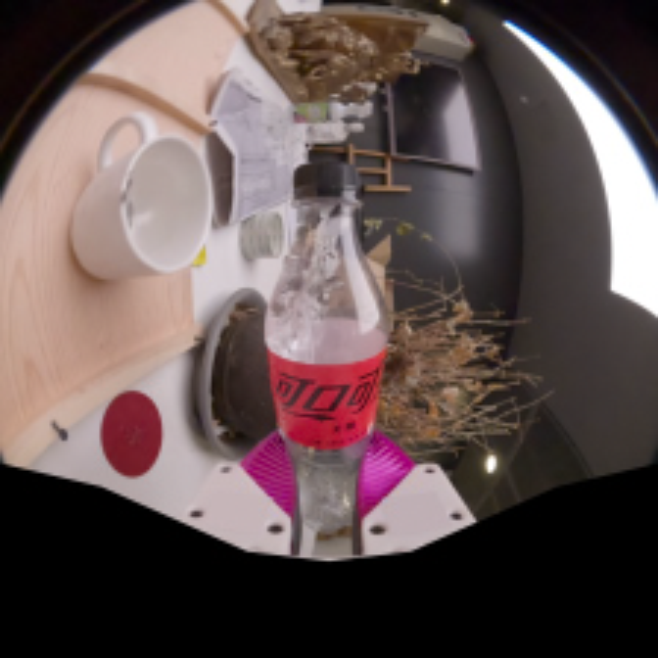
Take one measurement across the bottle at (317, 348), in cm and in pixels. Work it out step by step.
Physical span ≈ 4.2 cm
Endpoints: (268, 348), (386, 348)
Apparent span = 386 − 268 = 118 px
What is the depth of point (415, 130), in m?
1.73
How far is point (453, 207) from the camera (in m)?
2.03
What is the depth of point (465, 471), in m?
2.93
